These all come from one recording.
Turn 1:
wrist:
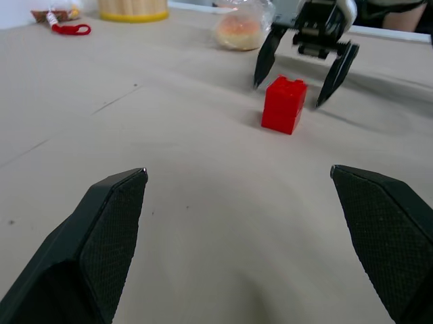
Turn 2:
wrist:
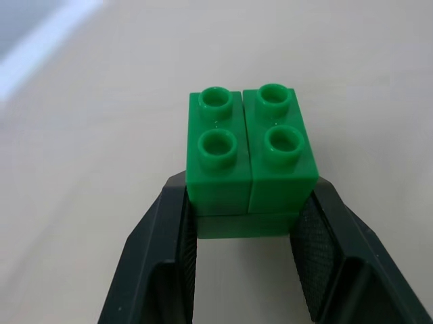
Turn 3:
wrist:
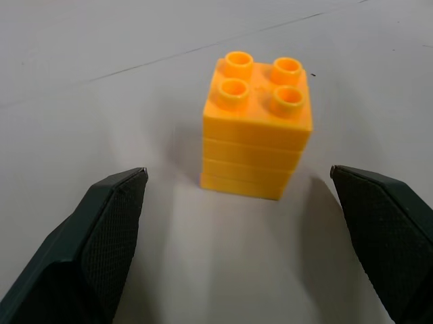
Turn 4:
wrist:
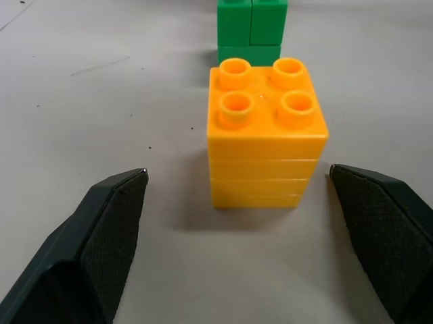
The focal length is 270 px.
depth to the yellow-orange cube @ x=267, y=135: 69mm
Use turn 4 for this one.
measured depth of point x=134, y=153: 113mm
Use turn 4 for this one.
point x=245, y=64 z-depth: 83mm
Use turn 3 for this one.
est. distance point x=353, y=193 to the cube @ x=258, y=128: 37mm
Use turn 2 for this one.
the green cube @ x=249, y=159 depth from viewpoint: 70mm
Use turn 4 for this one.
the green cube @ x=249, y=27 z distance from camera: 125mm
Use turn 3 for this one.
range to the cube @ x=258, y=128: 78mm
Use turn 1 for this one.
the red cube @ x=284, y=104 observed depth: 236mm
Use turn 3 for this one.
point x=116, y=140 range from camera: 117mm
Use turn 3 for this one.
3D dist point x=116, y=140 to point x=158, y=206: 39mm
